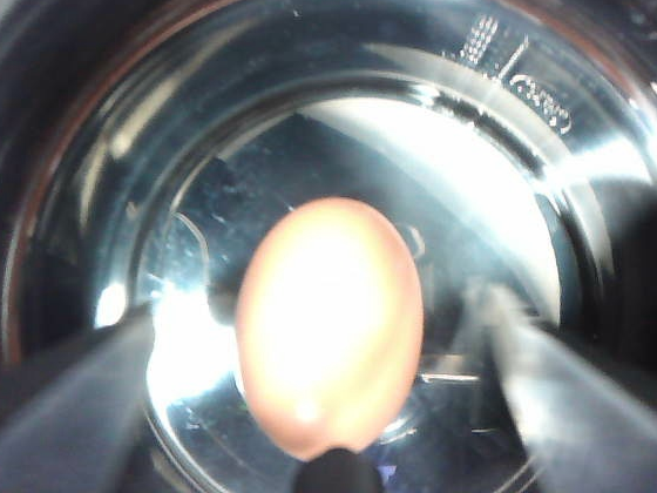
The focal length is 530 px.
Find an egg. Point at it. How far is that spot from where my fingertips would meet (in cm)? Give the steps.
Where the fingertips would meet: at (330, 311), depth ≈ 13.4 cm
Egg: at (330, 323), depth ≈ 10.1 cm
Ahead = object depth - fingertip depth = 10.1 - 13.4 = -3.3 cm
Right of the fingertips ≈ 0.0 cm
Down from the fingertips ≈ -0.4 cm
Distance = sqrt(ahead^2 + right^2 + down^2) = sqrt((-3.3)^2 + 0.0^2 + (-0.4)^2) = 3.3 cm
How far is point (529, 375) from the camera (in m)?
0.116
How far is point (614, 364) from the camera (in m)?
0.099
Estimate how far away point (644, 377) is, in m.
0.095
